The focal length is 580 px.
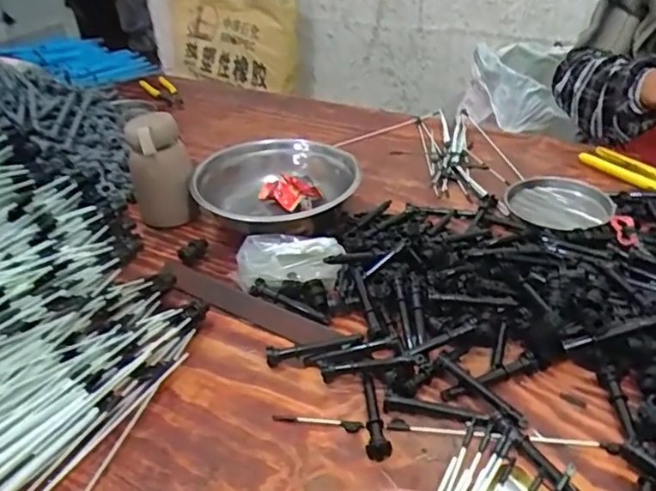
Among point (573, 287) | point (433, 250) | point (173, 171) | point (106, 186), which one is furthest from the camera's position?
point (106, 186)

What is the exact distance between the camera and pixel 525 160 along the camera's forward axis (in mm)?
1010

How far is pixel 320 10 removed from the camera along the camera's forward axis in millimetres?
2385

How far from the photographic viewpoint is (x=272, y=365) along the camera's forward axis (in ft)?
1.918

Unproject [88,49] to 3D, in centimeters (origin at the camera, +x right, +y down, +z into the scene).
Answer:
(-69.1, -56.5, 166.9)

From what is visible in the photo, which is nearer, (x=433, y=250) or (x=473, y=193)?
(x=433, y=250)

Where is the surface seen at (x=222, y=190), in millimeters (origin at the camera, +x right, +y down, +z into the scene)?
(-156, -82, 862)

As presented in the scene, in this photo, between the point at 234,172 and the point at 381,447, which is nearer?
the point at 381,447

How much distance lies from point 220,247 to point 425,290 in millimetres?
302

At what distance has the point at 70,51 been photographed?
1613 mm

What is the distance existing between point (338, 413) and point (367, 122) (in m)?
0.722

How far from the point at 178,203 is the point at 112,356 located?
14.35 inches

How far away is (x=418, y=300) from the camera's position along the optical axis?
0.609 meters

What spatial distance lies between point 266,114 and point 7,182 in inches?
23.96

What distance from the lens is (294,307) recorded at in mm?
648

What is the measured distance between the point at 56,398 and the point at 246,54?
2.128 meters

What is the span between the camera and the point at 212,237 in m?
0.807

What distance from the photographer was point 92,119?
1.084 metres

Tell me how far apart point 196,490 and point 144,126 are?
47.9 cm

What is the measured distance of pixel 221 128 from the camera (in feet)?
3.877

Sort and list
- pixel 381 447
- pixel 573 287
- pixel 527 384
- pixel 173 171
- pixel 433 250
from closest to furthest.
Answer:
pixel 381 447 → pixel 527 384 → pixel 573 287 → pixel 433 250 → pixel 173 171

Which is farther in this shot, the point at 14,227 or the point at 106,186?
the point at 106,186

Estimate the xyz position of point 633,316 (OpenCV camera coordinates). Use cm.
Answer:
(30.6, 7.1, 58.1)
